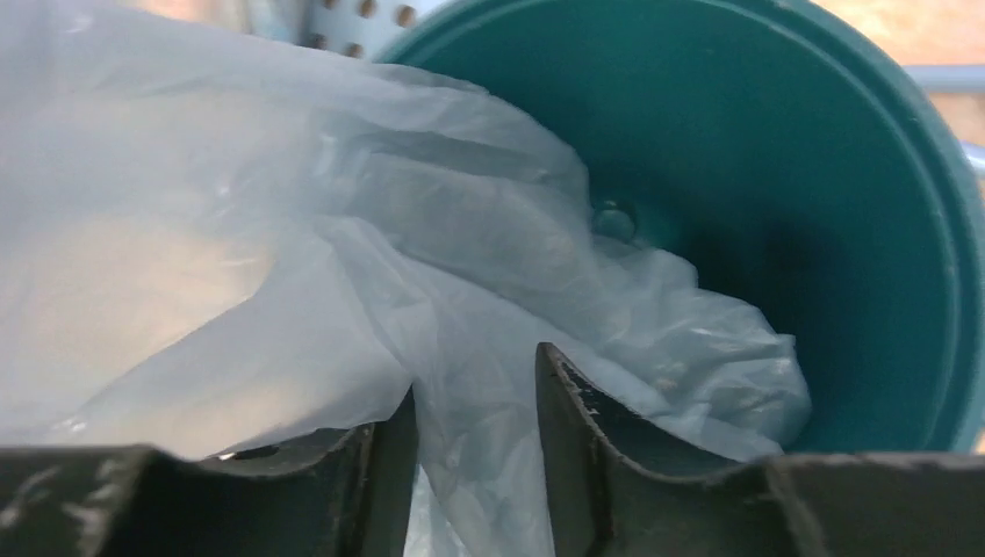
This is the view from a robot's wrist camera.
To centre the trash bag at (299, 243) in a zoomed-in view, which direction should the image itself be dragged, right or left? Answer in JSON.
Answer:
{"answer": "right"}
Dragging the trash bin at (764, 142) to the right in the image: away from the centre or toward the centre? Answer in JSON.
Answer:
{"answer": "away from the centre"}
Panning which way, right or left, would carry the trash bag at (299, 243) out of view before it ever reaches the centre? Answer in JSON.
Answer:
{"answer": "right"}
